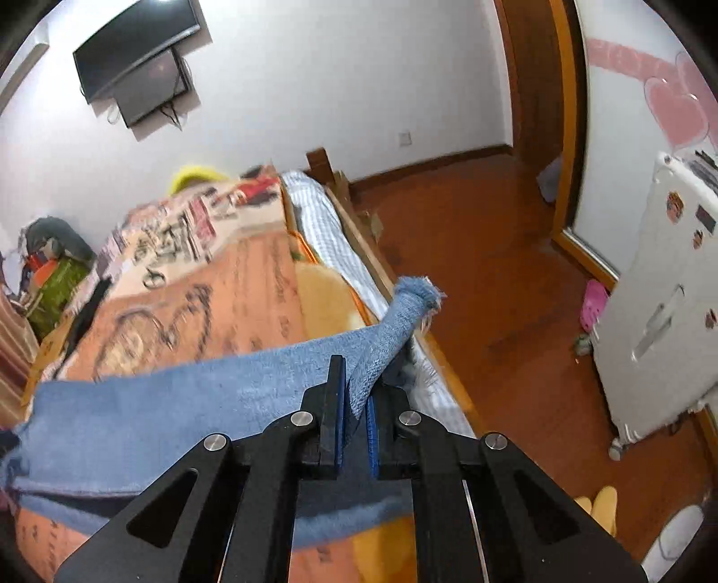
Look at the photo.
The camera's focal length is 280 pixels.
Q: Give me the depth of the wood floor seen at x=494, y=269.
A: 102.0 centimetres
Q: Give me the depth of the leg seen at x=179, y=395.
A: 20.0 centimetres
Q: Give me the depth of the pants seen at x=404, y=310.
A: 13.5 centimetres
Q: Give me the depth of point x=184, y=188.
A: 125.1 centimetres
Q: Give me the depth of point x=168, y=132.
A: 102.4 centimetres
Q: Give me the depth of point x=164, y=130.
A: 100.6 centimetres
Q: Compute the depth of point x=210, y=267 in camera coordinates.
A: 39.4 centimetres
